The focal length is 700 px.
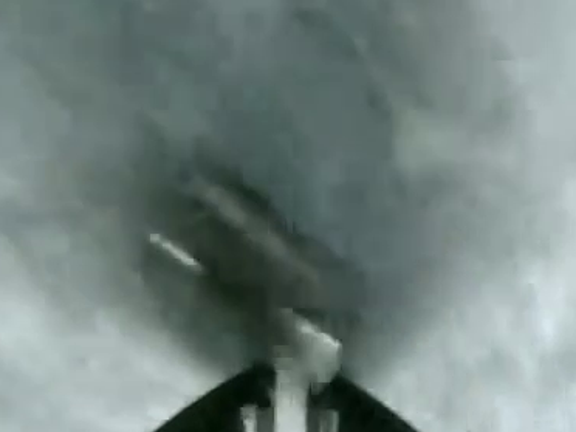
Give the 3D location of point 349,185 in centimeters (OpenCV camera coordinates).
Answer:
(1.0, -0.5, 11.8)

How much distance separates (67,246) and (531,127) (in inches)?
3.16

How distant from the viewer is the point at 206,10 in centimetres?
11.1

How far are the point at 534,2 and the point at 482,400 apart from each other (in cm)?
7.0

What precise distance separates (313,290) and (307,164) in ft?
0.072

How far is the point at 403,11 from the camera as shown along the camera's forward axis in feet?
0.368

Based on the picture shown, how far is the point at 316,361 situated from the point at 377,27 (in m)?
0.058

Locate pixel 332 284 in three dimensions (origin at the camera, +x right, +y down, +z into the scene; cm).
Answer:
(0.8, 1.2, 12.1)

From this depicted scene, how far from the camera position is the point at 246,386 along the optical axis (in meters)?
0.117

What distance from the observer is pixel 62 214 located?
0.118m

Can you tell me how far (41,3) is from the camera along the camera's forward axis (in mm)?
110

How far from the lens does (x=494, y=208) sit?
0.119 meters

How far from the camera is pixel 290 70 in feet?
0.372

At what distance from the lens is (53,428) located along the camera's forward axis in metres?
0.126

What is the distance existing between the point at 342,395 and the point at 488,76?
5.8 centimetres

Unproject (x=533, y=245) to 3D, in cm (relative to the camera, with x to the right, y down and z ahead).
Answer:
(4.3, 0.5, 12.1)

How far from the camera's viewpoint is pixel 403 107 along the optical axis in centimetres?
11.5
